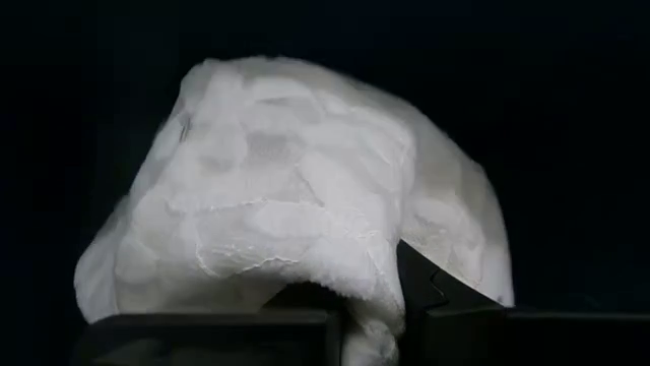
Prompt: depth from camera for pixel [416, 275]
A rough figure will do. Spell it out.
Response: Seven centimetres.

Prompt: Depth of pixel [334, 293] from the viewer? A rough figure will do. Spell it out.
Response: Six centimetres.

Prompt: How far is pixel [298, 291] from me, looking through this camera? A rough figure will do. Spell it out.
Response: Six centimetres.

